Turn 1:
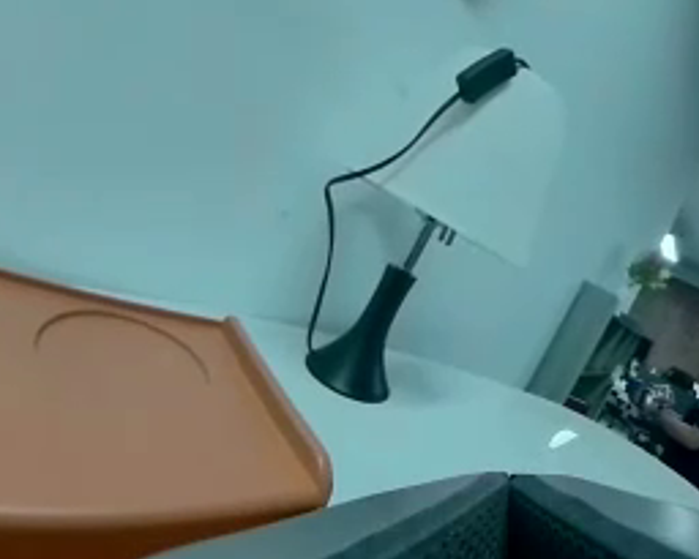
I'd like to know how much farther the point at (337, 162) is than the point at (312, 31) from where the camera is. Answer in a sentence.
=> Relative to the camera, the point at (337, 162) is deeper than the point at (312, 31) by 0.090m.
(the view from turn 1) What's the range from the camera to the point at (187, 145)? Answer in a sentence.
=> The estimated depth of the point at (187, 145) from the camera is 0.380m.
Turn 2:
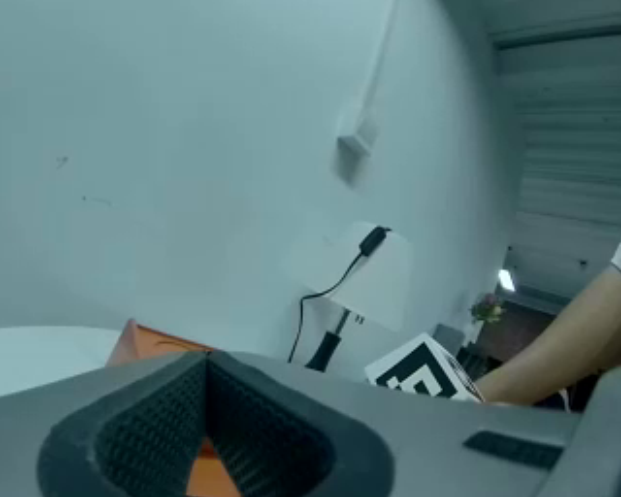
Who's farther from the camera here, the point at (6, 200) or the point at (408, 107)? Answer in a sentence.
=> Comparing the point at (6, 200) with the point at (408, 107), the object at greater depth is the point at (408, 107).
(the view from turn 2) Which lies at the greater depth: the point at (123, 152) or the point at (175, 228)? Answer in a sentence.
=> Checking the point at (123, 152) against the point at (175, 228), the farther from the camera turns out to be the point at (175, 228).
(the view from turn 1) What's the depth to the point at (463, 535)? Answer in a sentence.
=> In camera coordinates, the point at (463, 535) has a depth of 0.078m.
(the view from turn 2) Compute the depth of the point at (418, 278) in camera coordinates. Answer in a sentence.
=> Seen from the camera, the point at (418, 278) lies at a depth of 1.141m.
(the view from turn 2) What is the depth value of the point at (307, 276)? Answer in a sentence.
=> The point at (307, 276) lies at roughly 0.715m from the camera.
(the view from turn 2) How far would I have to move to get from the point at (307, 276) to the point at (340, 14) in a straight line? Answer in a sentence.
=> The real-world distance between the point at (307, 276) and the point at (340, 14) is approximately 0.648m.
